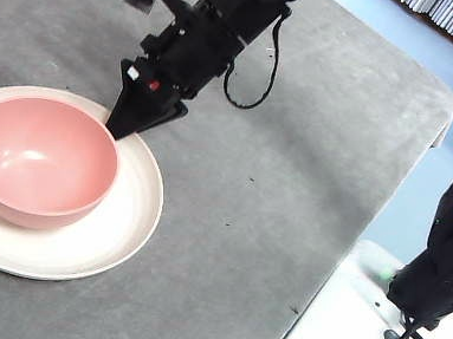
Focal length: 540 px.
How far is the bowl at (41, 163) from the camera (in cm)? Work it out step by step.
Physical size ~ 11.7 cm
Edges: (8, 99), (76, 219)
Size in pixels = sqrt((76 - 8)**2 + (219 - 99)**2) = 138 px
Distance from the camera = focal length * physical size / size in pixels = 540 * 11.7 / 138 = 45.8 cm
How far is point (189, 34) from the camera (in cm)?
46.2
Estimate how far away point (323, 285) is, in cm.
53.1
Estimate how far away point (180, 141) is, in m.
0.586
